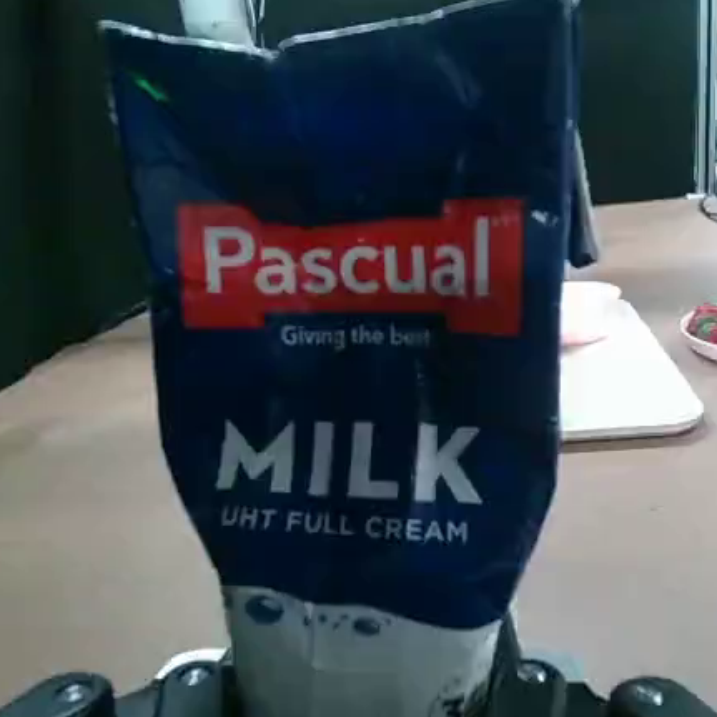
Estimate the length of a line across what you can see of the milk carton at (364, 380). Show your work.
Physical size ≈ 5.4 cm
Edges: (156, 396), (559, 366)
Size in the image = sqrt((559 - 156)^2 + (396 - 366)^2) = 404 px
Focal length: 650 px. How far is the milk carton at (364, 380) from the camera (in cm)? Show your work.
Distance = focal length * physical size / size in the image = 650 * 5.4 / 404 = 8.7 cm
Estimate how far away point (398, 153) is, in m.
0.08
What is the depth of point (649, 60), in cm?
157.2
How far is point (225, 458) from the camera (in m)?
0.09
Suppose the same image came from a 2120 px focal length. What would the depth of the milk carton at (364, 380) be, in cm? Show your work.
Distance = focal length * physical size / size in the image = 2120 * 5.4 / 404 = 28.3 cm
